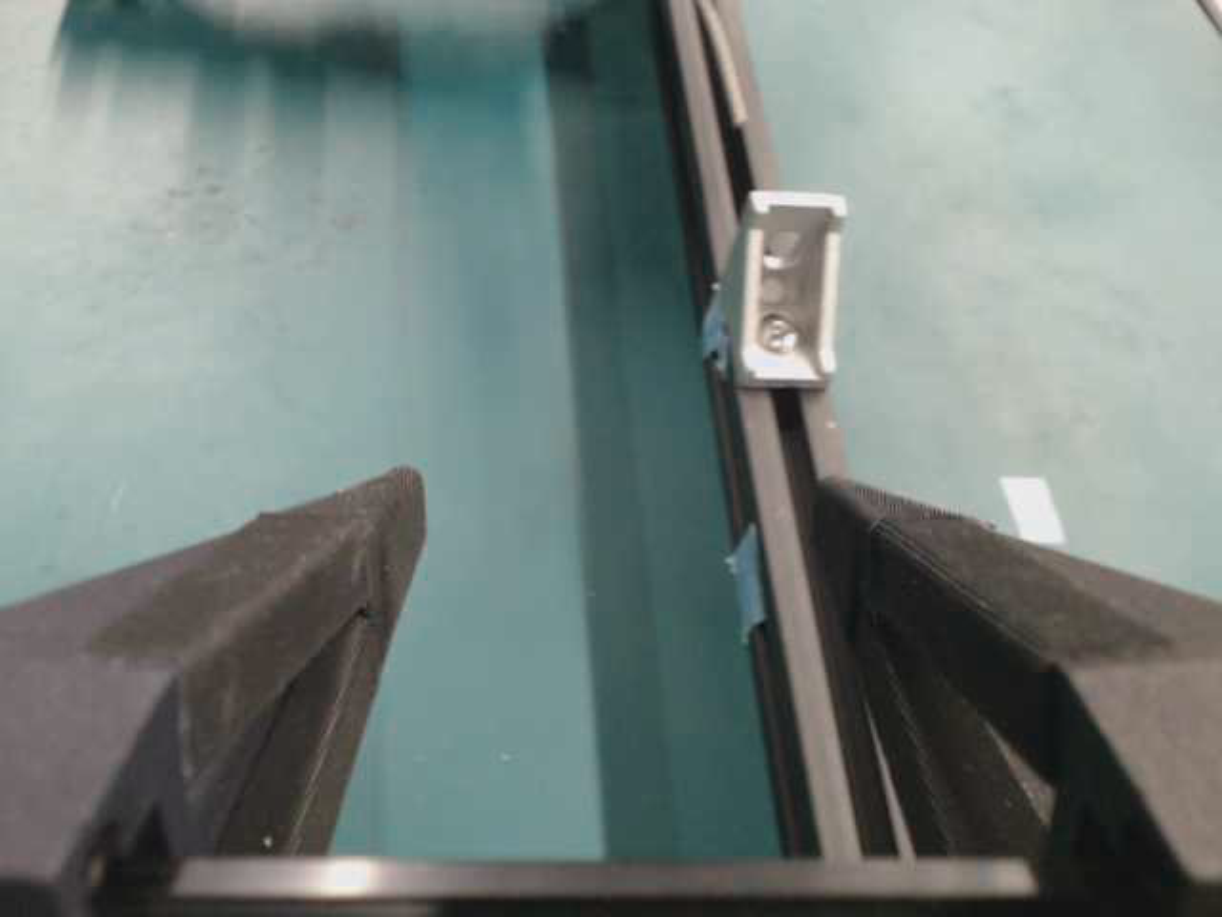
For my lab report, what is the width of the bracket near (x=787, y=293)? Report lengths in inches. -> Best guess: 1.0 in.
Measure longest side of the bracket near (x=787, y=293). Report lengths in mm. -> Maybe 38 mm.
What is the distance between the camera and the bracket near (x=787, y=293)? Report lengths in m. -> 0.252 m, roughly.
